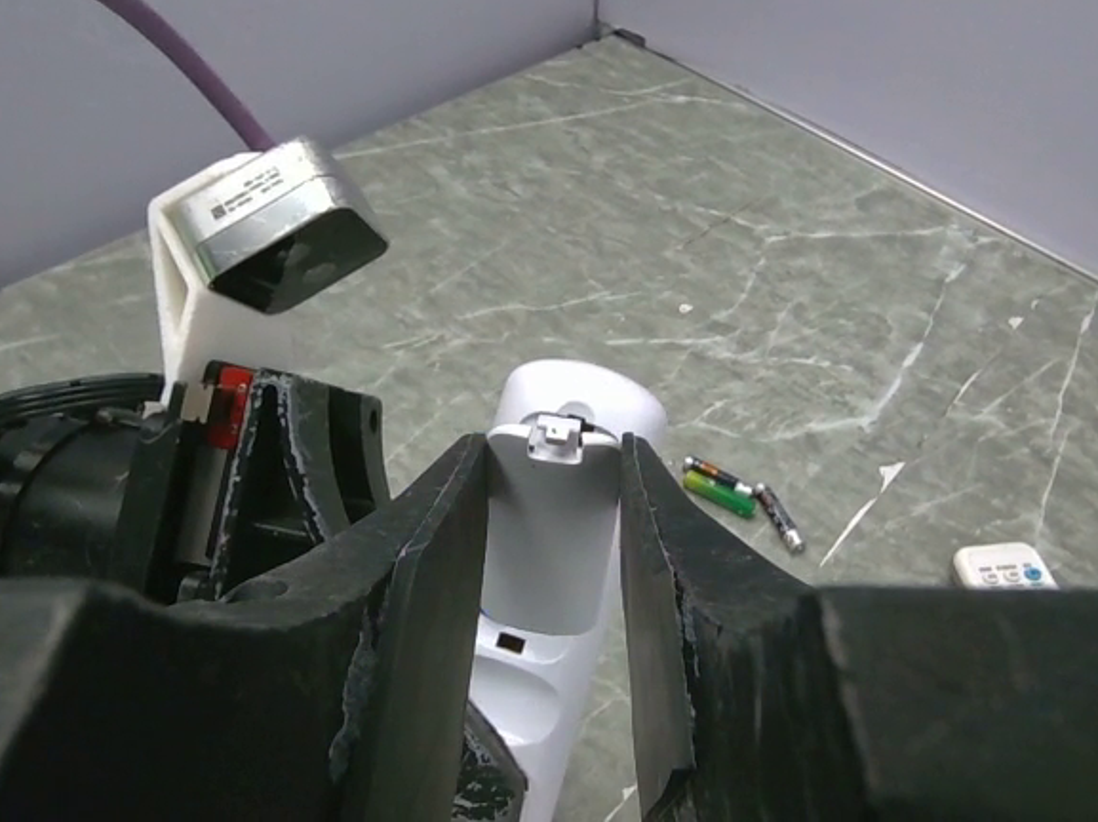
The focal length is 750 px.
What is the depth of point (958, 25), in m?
0.606
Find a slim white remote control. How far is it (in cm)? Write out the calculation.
Position in the image: (1003, 566)
Edge pixels: (954, 566), (1045, 566)
Size in pixels = 1045 − 954 = 91 px
Real size ≈ 5.0 cm
Depth = focal length × real size / size in pixels = 750 × 5.0 / 91 = 41.2 cm
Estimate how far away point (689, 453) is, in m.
0.459
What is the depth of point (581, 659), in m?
0.195
